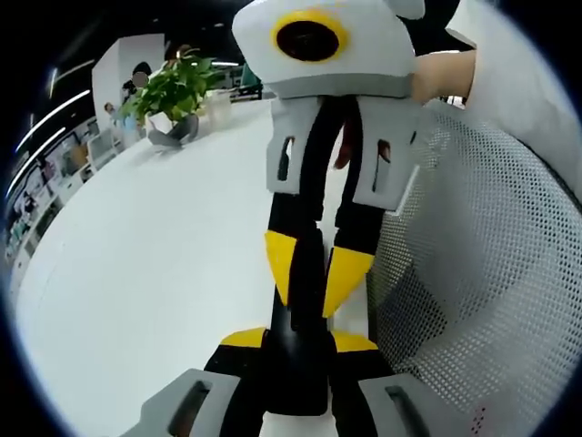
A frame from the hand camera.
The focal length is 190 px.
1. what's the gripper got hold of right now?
a slim black object
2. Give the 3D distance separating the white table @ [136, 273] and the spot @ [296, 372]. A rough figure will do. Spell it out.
One hundred ninety-eight millimetres
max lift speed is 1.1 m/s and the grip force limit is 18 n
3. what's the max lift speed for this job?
1.1 m/s
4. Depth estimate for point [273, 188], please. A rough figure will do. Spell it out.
One hundred four millimetres
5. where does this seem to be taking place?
it's at a big white table in what looks like an open office or lab.
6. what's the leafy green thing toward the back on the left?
a potted plant
